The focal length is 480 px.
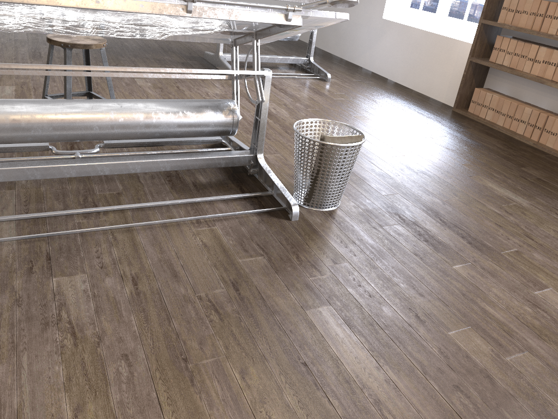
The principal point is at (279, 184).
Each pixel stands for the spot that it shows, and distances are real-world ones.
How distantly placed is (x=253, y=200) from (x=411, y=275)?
0.83 meters

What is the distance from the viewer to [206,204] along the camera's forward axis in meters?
2.26

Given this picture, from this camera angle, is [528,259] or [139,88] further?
[139,88]

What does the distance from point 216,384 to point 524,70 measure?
3707 mm

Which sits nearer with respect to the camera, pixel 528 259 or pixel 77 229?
pixel 77 229

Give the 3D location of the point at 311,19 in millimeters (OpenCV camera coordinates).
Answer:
(138, -687, 2021)

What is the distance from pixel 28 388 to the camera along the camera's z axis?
1.25 metres

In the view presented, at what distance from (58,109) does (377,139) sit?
2135 mm

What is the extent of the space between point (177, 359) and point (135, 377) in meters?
0.13

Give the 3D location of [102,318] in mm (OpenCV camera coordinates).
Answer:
(-551, 420, 1508)

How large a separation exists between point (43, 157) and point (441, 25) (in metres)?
4.08

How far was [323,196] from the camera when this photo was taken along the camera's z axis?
7.59ft

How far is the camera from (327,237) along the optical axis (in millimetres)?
2140

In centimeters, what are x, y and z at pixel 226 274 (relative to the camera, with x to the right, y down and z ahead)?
(-20, 33, 180)

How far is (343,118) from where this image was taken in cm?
382

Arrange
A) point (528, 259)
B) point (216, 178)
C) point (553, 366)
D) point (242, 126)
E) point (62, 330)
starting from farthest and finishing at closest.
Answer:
1. point (242, 126)
2. point (216, 178)
3. point (528, 259)
4. point (553, 366)
5. point (62, 330)

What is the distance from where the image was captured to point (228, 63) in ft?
15.1

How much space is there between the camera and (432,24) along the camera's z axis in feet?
16.4

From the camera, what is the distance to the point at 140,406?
49.1 inches

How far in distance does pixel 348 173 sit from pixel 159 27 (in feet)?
3.61

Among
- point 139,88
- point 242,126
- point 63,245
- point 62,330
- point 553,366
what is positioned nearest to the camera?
point 62,330

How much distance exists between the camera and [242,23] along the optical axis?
2097 millimetres

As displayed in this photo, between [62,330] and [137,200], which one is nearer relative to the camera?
[62,330]
